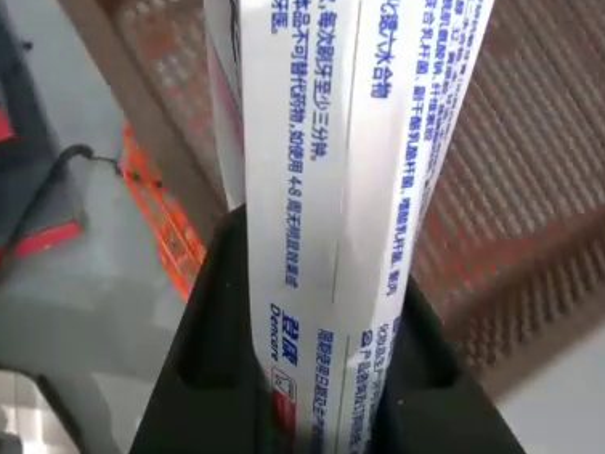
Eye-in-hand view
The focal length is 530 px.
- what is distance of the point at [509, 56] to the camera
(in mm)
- ~397mm
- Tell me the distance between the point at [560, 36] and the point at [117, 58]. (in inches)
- ~12.8in
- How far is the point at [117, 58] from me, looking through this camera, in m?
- ~0.270m
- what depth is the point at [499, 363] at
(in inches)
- ~11.0in
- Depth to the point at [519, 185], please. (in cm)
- ~38.3cm
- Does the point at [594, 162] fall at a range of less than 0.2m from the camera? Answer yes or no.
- no
